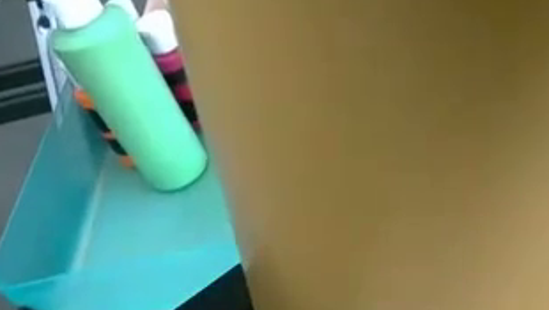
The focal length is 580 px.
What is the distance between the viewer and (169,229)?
0.427m

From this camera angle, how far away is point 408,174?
0.047 meters

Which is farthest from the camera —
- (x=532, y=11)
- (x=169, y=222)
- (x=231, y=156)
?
(x=169, y=222)

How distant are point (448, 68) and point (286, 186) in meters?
0.020

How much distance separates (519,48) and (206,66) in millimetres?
27

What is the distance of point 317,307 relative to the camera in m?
0.064

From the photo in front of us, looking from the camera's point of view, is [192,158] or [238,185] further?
[192,158]

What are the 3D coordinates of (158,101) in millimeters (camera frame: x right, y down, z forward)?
(-77, -36, 407)

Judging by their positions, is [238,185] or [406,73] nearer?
[406,73]

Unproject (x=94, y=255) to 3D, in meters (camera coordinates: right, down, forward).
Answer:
(-0.126, 0.073, 0.432)

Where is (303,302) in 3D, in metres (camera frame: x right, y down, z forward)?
(0.003, 0.017, 0.065)

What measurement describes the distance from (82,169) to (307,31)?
45.5 centimetres

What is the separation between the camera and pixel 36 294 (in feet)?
1.136

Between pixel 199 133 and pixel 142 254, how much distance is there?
0.368 feet

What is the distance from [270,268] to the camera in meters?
0.066

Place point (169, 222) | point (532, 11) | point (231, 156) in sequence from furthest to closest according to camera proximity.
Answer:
point (169, 222) > point (231, 156) > point (532, 11)

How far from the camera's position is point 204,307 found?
0.260 feet

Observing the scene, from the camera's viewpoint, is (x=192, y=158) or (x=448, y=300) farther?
(x=192, y=158)

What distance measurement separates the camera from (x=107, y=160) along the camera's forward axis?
1.652 feet

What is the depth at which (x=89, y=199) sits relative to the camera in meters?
0.471

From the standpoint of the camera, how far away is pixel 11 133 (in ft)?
7.181
